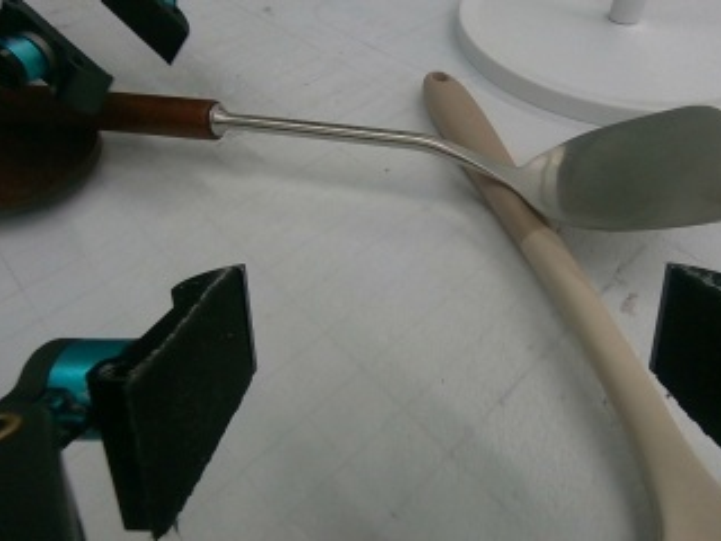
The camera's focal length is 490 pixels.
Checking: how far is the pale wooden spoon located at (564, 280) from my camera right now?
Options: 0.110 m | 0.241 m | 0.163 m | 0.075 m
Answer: 0.163 m
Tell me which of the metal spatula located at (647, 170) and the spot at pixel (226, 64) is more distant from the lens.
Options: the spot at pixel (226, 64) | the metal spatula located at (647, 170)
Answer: the spot at pixel (226, 64)
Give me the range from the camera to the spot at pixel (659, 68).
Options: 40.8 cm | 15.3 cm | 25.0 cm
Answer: 25.0 cm
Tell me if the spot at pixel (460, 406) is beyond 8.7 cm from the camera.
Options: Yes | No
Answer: Yes
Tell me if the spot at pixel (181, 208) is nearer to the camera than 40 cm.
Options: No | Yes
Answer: Yes
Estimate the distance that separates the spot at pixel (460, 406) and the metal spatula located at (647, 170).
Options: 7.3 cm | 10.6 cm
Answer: 10.6 cm
